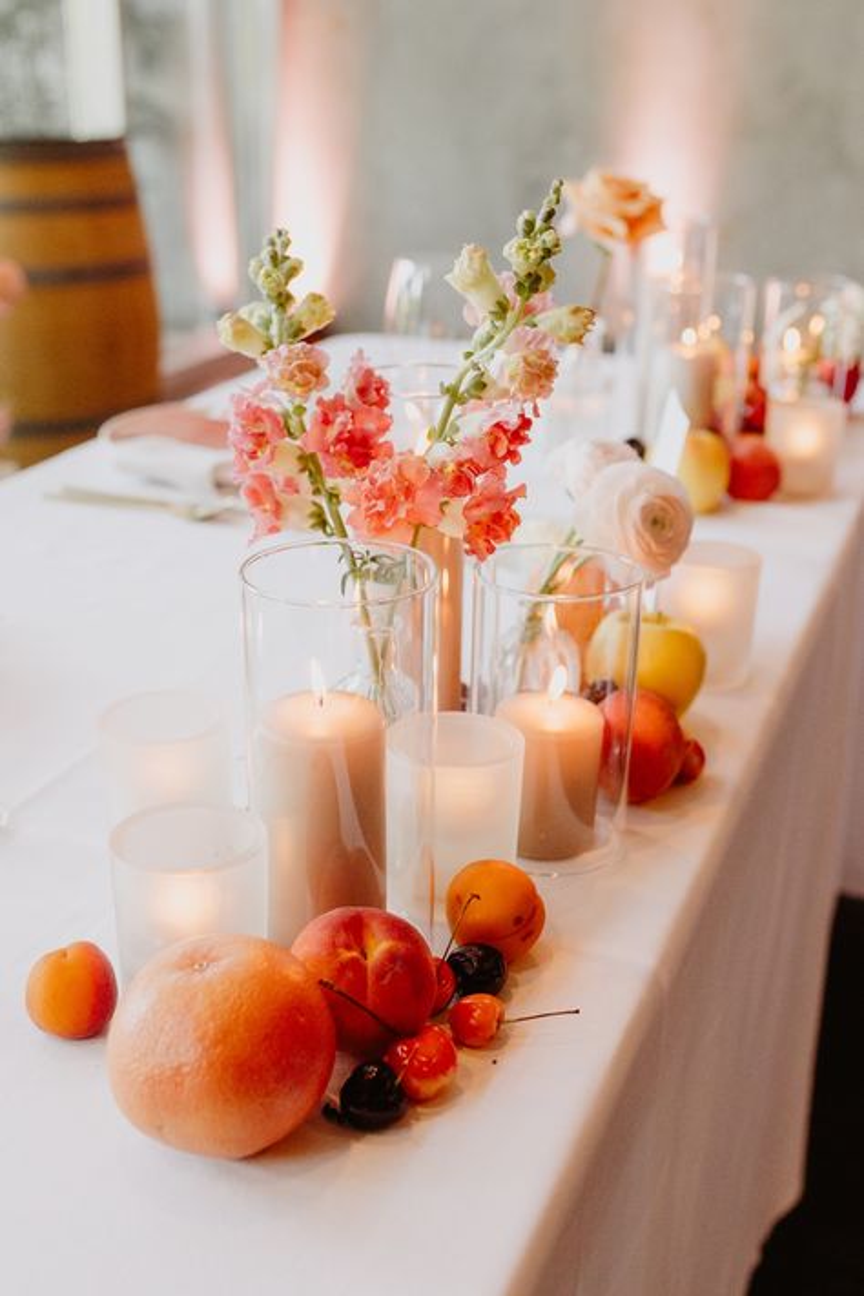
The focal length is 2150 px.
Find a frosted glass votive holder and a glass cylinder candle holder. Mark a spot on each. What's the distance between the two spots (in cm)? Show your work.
Frosted glass votive holder: at (447, 801), depth ~ 114.8 cm
Glass cylinder candle holder: at (329, 711), depth ~ 108.4 cm
Gap across the image ~ 7.8 cm
Depth gap = 114.8 - 108.4 = 6.4 cm
Distance = sqrt(gap across the image**2 + depth gap**2) = sqrt(7.8**2 + 6.4**2) = 10.1 cm
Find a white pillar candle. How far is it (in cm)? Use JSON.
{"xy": [319, 804], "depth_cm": 107.7}
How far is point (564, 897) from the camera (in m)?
1.168
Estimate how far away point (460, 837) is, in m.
1.154
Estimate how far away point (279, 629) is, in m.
1.062
